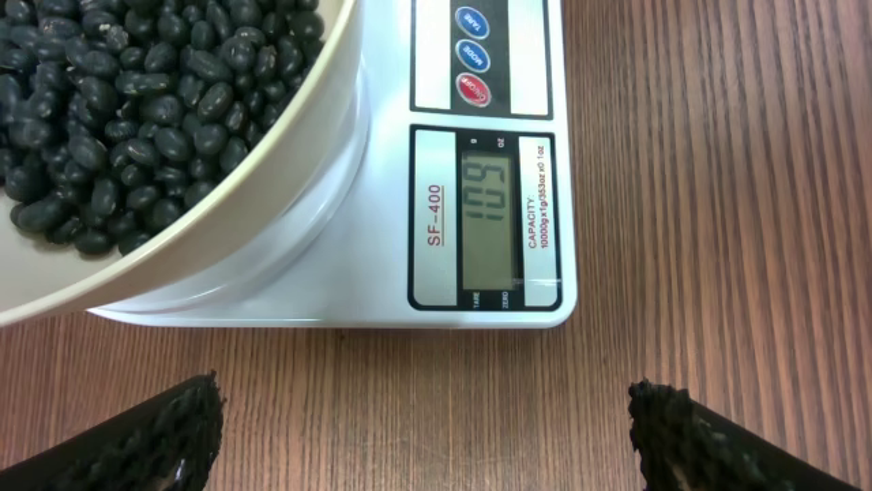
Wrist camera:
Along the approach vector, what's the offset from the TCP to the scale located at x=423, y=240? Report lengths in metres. 0.071m
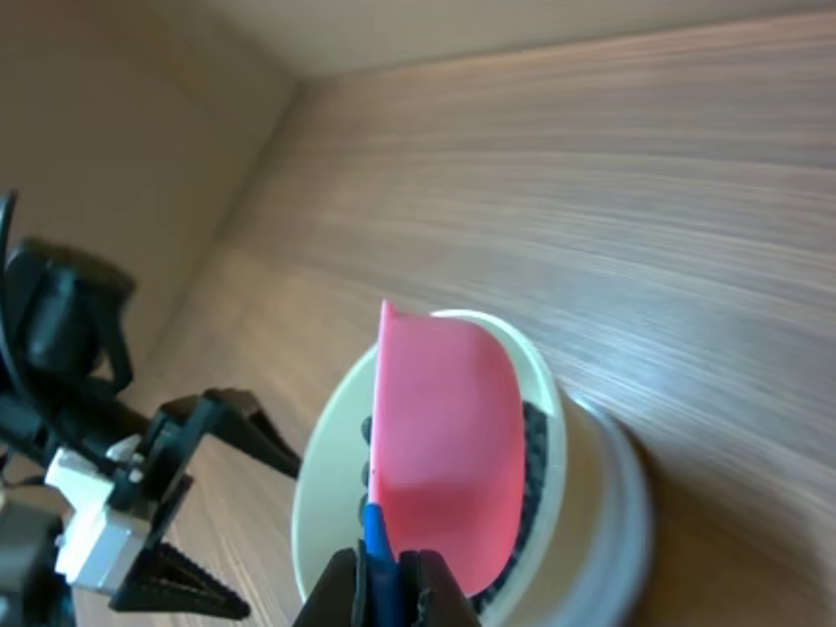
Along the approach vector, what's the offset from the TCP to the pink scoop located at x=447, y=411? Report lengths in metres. 0.045m
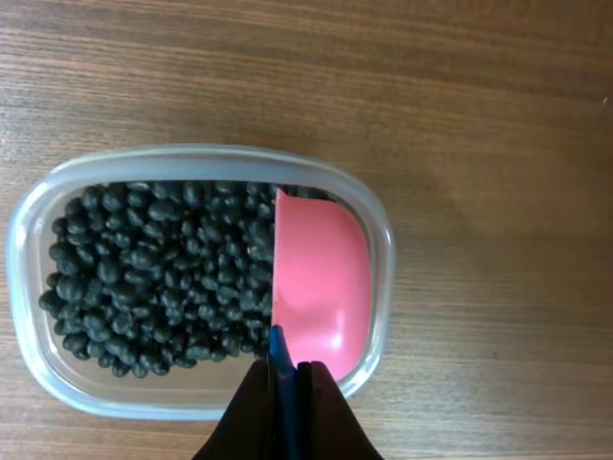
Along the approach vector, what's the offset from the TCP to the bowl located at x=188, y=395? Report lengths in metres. 0.073m
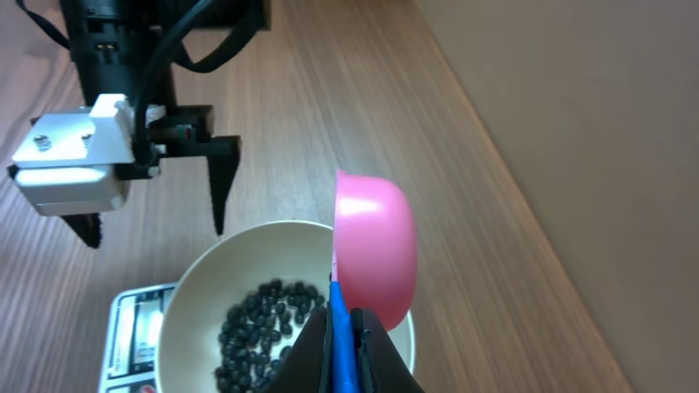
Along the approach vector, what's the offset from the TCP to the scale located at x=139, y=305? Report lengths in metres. 0.168m
